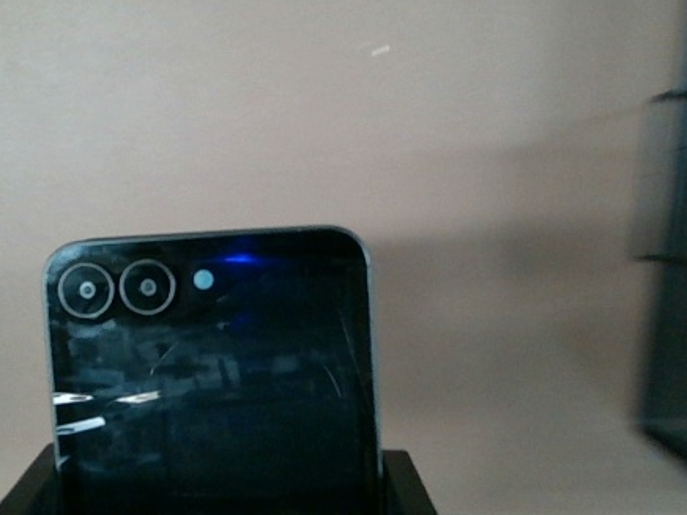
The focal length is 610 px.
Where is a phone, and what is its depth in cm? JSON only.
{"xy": [218, 452], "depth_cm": 14.2}
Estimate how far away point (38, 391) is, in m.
0.333
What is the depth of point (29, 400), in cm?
33.4
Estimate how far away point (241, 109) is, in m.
0.317
